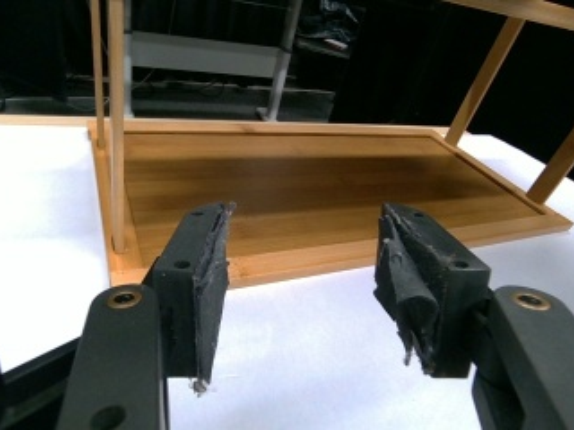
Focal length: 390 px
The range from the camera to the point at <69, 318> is 0.20 meters.
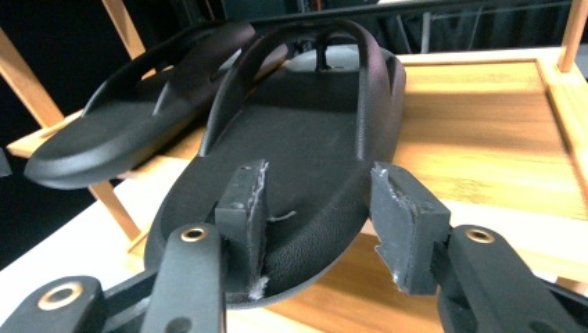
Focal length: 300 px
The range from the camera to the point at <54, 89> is 1.03 meters.
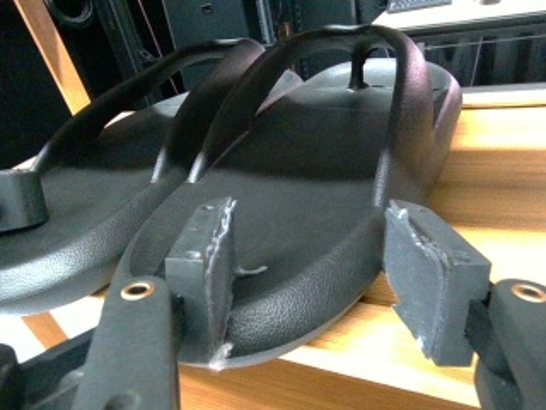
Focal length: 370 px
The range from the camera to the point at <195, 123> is 0.18 meters.
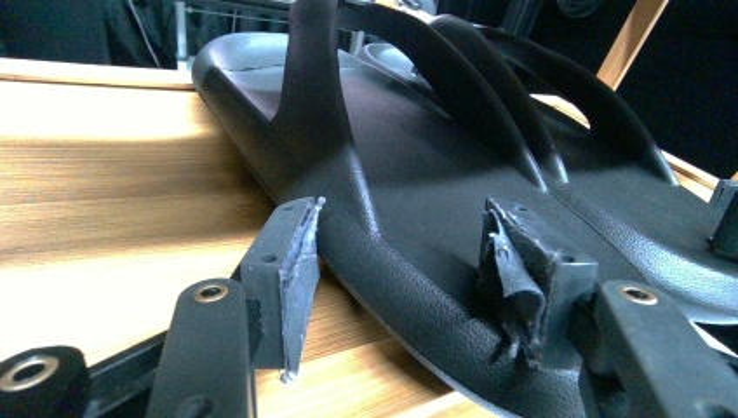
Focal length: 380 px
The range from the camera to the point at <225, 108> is 0.16 meters.
